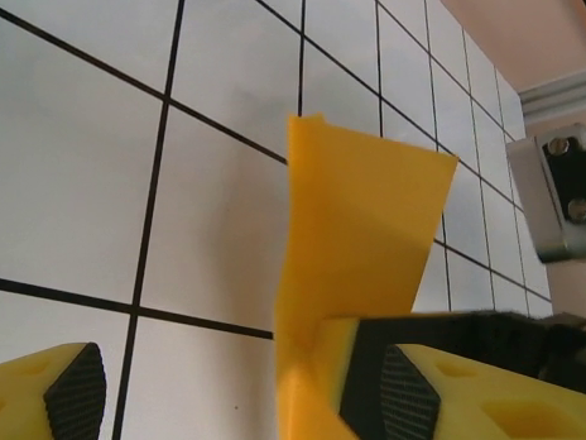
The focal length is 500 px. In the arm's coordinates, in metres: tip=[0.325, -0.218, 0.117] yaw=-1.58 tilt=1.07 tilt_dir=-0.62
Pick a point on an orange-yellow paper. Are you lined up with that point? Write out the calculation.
Orange-yellow paper: pixel (366, 194)
Where the gripper would land, going straight down: (6, 363)
Error right in the image ≈ 0.099 m
Error up in the image ≈ 0.065 m
Image right, in the arm's axes = (cos(yaw), sin(yaw)) = (cos(-1.58), sin(-1.58)) = (-0.009, -1.000)
Image up, in the arm's axes = (-sin(yaw), cos(yaw)) = (1.000, -0.009)
Move = error right × image right + error up × image up = 0.099 × (-0.009, -1.000) + 0.065 × (1.000, -0.009) = (0.064, -0.100) m
Goal = tip + move = (0.325, -0.218) + (0.064, -0.100) = (0.389, -0.318) m
Length of the move = √(0.064² + (-0.100)²) = 0.119 m
Lined up (within 0.02 m)? 0.119 ≥ 0.02, so no
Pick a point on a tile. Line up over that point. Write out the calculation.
Tile: pixel (18, 172)
Where the gripper would land, going straight down: (6, 363)
Error right in the image ≈ -0.007 m, after correcting for the viewing angle (in raw pixels, the point is right of the landing spot)
Error up in the image ≈ 0.067 m
Image right, in the arm's axes = (cos(yaw), sin(yaw)) = (cos(-1.58), sin(-1.58)) = (-0.009, -1.000)
Image up, in the arm's axes = (-sin(yaw), cos(yaw)) = (1.000, -0.009)
Move = error right × image right + error up × image up = -0.007 × (-0.009, -1.000) + 0.067 × (1.000, -0.009) = (0.067, 0.006) m
Goal = tip + move = (0.325, -0.218) + (0.067, 0.006) = (0.392, -0.212) m
Length of the move = √(0.067² + 0.006²) = 0.067 m
Lined up to begin with (within 0.02 m)? 0.067 ≥ 0.02, so no
